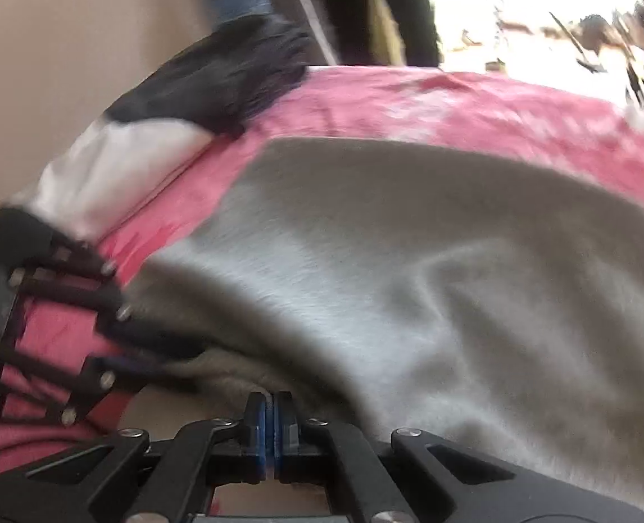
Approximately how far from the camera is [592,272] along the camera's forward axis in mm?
188

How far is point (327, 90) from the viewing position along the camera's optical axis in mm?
515

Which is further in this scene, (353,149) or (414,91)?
(414,91)

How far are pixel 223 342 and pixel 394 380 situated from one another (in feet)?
0.29

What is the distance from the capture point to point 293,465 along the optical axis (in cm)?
8.5

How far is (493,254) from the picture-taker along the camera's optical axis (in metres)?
0.22

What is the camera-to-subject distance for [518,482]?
59 millimetres

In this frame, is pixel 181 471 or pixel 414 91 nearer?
pixel 181 471

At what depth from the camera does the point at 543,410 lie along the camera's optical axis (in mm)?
154

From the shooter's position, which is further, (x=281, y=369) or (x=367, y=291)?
(x=367, y=291)

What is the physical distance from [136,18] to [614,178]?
1.39 metres

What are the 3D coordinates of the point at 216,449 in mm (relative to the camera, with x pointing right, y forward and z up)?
(-22, 81, -40)

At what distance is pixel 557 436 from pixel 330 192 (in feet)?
0.68

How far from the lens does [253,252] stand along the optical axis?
27.0 cm

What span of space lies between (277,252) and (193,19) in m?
1.42

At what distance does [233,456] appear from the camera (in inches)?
3.19

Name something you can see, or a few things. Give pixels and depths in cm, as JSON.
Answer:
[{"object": "grey garment", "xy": [443, 282], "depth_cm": 21.1}]

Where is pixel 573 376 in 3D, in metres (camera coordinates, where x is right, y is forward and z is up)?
(0.115, 0.159, -0.048)
